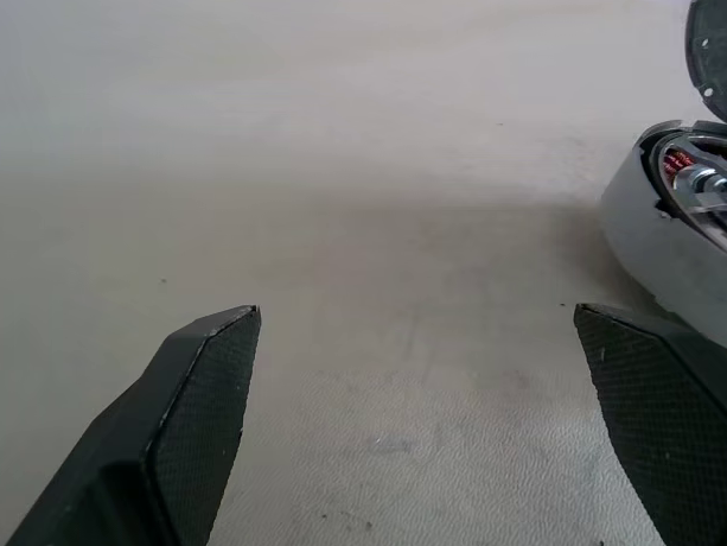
Give me the depth of the point at (683,436). Answer in centimeters.
Answer: I'd estimate 6.8 cm.
Give me the depth of the point at (408,494). Answer in centimeters.
Answer: Roughly 10.7 cm.
How far would I have to move to get from the point at (407,370) to the point at (683,436) in a straight line, in centimeters?
Answer: Roughly 7.1 cm in a straight line.
What's the distance from my viewpoint to the point at (501,302), in centimeters?
Answer: Somewhere near 14.8 cm.
